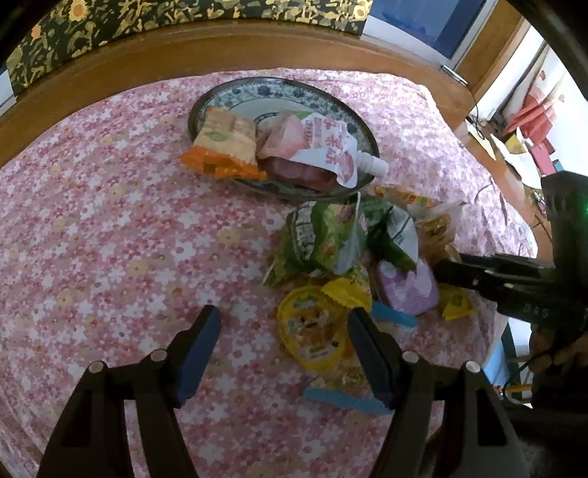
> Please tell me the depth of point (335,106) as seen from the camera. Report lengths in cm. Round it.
23 centimeters
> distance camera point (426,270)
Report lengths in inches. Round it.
6 inches
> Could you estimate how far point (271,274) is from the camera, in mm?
136 millimeters
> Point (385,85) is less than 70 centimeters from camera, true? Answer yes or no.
yes
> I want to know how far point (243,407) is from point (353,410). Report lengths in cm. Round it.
6 centimeters
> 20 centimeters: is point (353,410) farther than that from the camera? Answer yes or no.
no
